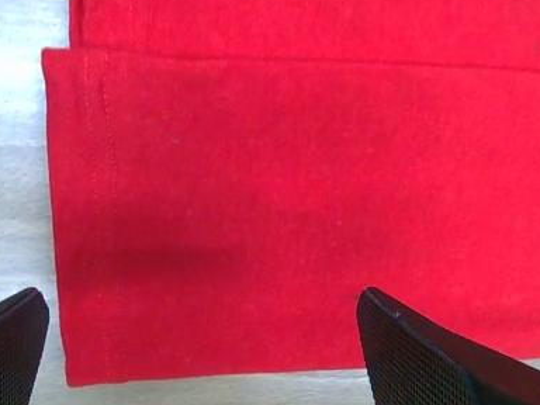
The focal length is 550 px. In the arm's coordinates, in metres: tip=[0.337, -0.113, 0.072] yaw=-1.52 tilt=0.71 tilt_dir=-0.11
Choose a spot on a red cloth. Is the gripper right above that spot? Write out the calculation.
Red cloth: pixel (235, 194)
Spot straight below the gripper: (186, 248)
Gap right in the image: about 0.019 m
Gap up in the image: about 0.019 m
Image right, in the arm's axes = (cos(yaw), sin(yaw)) = (cos(-1.52), sin(-1.52)) = (0.051, -0.999)
Image up, in the arm's axes = (-sin(yaw), cos(yaw)) = (0.999, 0.051)
Move = gap right * image right + gap up * image up = 0.019 * (0.051, -0.999) + 0.019 * (0.999, 0.051) = (0.020, -0.018) m
Goal = tip + move = (0.337, -0.113) + (0.020, -0.018) = (0.357, -0.131) m
Distance to move = sqrt(0.020^2 + (-0.018)^2) = 0.027 m
Lined up (within 0.02 m)? 0.027 >= 0.02, so no
